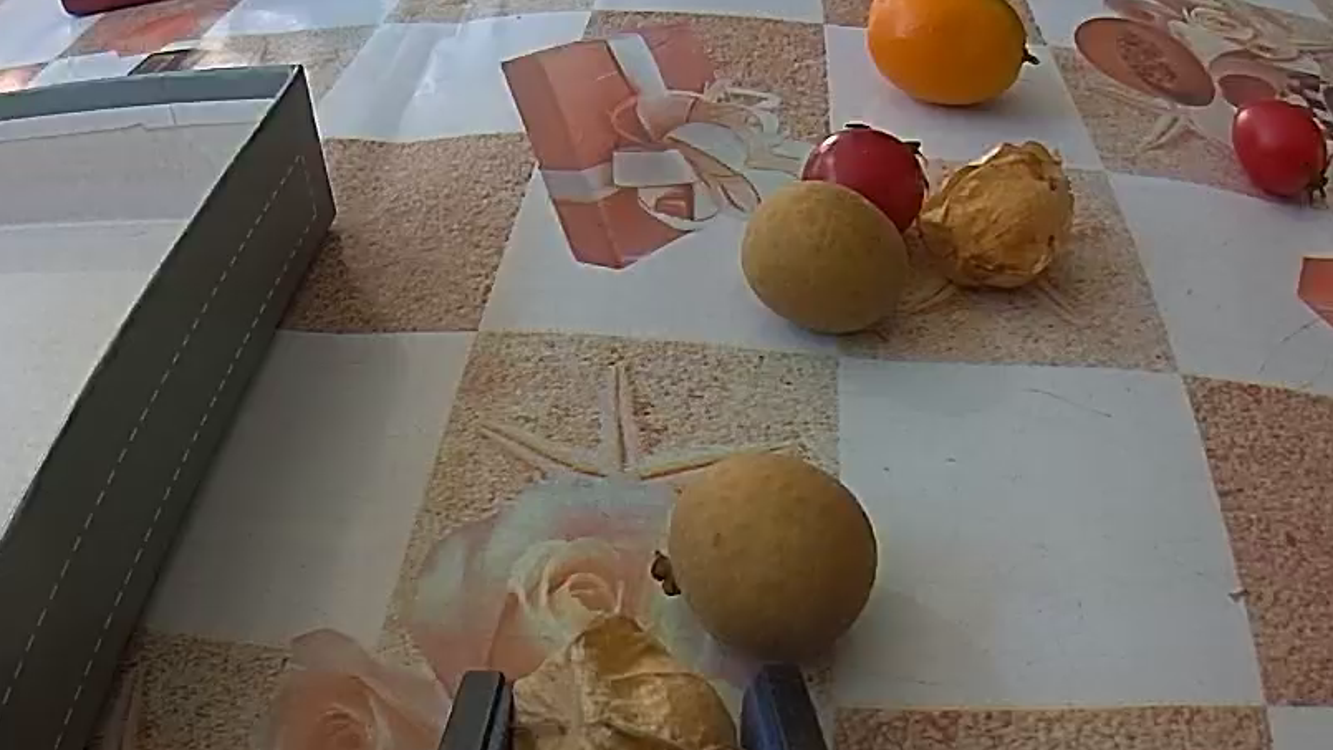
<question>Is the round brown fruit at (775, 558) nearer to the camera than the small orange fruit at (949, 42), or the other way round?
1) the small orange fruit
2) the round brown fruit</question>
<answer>2</answer>
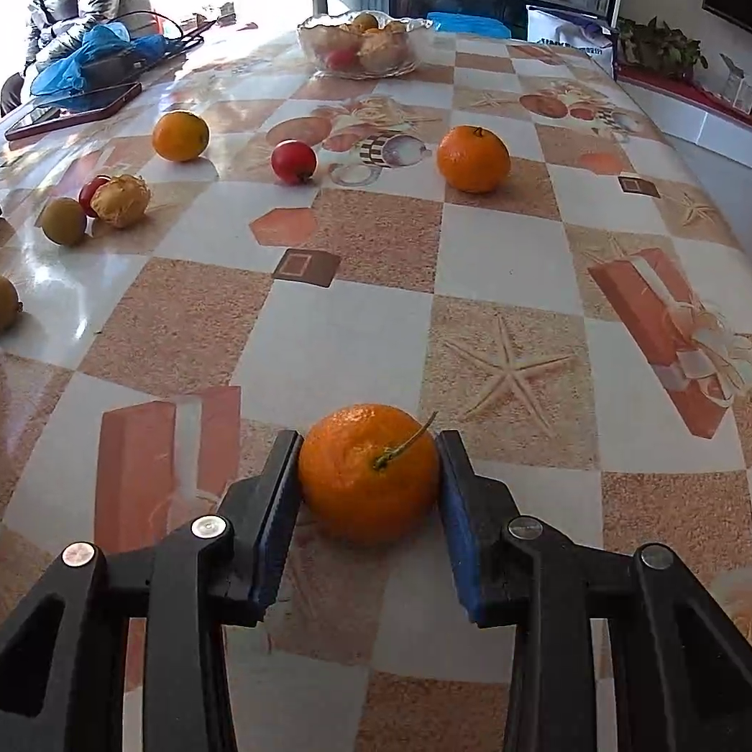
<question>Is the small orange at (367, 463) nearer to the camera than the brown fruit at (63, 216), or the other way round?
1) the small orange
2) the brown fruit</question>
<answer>1</answer>
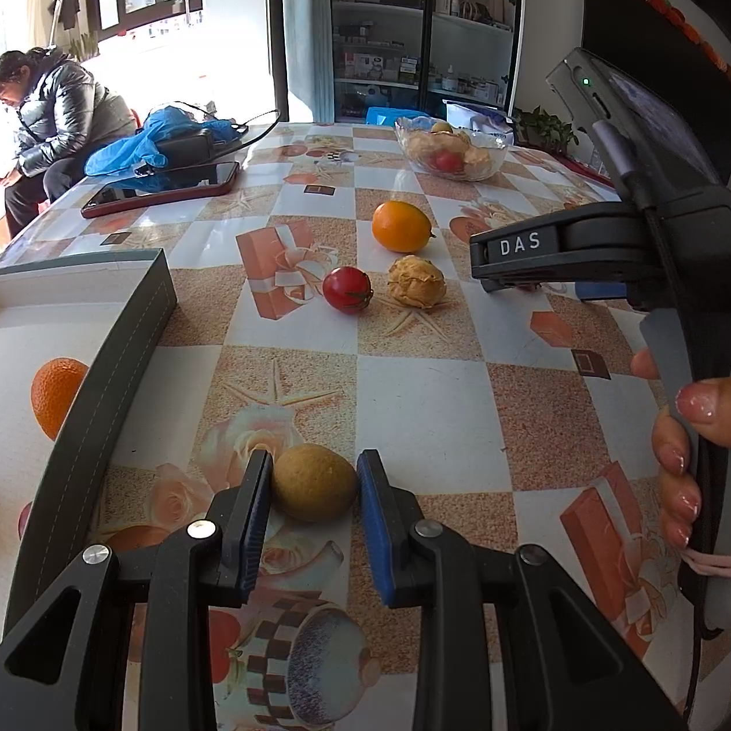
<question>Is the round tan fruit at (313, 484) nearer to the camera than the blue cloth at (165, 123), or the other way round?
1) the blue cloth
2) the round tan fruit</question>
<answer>2</answer>
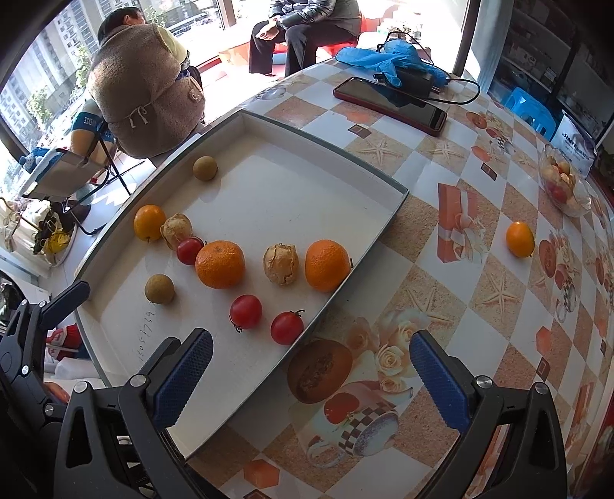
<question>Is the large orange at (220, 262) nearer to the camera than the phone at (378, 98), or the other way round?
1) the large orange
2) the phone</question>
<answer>1</answer>
